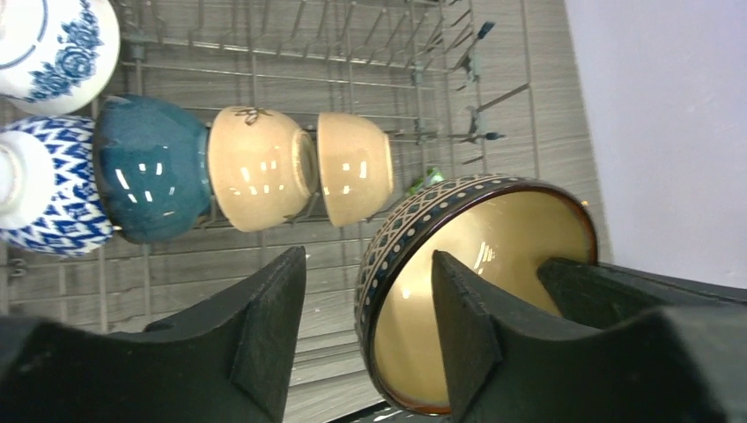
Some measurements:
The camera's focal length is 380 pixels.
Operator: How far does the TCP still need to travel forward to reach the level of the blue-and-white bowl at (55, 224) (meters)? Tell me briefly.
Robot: Looks like 0.084 m.
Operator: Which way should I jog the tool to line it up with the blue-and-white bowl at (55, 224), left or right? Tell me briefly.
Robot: Should be left.
